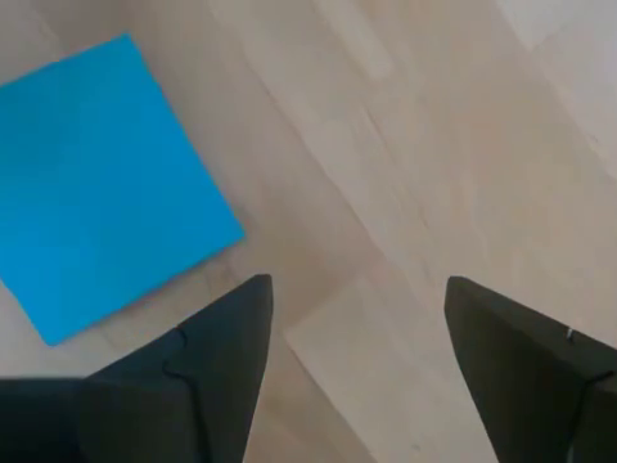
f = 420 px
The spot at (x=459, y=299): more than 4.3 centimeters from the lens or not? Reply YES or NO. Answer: YES.
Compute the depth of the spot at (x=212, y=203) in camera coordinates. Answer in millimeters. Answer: 143 millimeters.
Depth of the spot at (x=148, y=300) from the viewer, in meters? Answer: 0.145 meters.
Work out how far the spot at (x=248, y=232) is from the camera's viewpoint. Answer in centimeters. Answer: 14.9 centimeters.
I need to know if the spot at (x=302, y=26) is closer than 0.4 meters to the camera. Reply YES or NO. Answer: YES.
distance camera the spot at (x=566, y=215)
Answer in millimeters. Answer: 159 millimeters.
